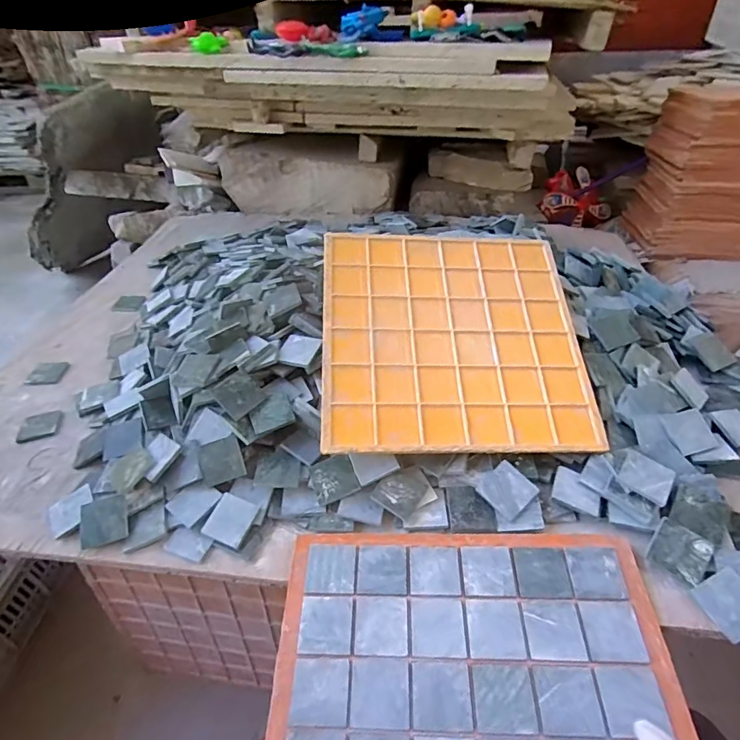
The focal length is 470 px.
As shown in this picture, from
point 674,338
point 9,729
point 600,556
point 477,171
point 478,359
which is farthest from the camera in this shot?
point 477,171

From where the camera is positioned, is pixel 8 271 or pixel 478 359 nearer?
pixel 478 359

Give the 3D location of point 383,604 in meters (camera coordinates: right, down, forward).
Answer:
(0.013, 0.226, 0.450)

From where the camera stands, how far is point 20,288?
1822 mm

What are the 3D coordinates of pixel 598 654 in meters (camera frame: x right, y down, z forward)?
(0.198, 0.247, 0.405)

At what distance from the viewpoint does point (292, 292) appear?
0.642 metres

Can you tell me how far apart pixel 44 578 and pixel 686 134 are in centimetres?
152.5

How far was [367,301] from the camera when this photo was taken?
0.609 m

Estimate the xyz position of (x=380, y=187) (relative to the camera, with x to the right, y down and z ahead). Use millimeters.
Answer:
(27, -452, 1157)

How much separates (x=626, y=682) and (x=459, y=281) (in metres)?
0.461

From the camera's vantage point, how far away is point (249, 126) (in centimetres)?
107.2

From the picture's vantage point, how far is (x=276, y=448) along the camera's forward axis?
576mm

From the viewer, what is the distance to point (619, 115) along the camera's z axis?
4.144ft

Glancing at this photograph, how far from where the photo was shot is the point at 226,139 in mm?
1401

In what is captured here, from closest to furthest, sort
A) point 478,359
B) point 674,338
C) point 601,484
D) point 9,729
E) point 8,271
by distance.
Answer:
point 601,484 < point 478,359 < point 674,338 < point 9,729 < point 8,271

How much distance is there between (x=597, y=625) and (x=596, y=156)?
169.9cm

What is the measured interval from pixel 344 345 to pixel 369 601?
286 millimetres

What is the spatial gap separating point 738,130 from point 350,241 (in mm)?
764

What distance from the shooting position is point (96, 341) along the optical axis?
2.639ft

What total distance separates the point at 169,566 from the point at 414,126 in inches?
39.80

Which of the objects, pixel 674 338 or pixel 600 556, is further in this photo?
pixel 674 338

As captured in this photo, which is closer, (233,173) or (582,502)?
(582,502)

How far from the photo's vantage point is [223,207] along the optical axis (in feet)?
4.459
